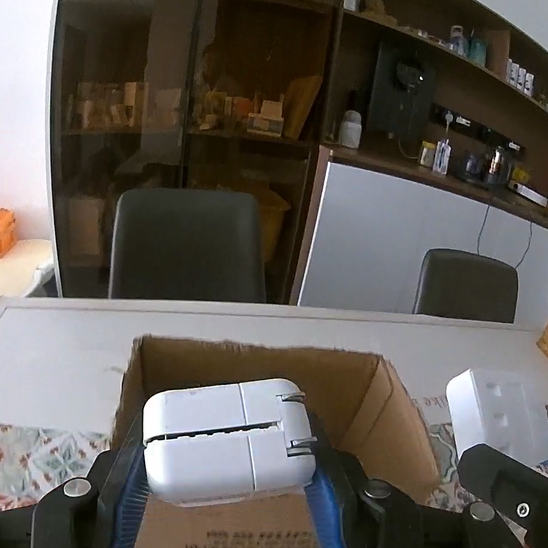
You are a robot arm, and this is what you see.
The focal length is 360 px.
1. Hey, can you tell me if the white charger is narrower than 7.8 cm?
Yes
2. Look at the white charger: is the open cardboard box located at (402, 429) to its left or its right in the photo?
Right
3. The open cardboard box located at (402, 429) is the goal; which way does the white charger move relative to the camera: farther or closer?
Farther
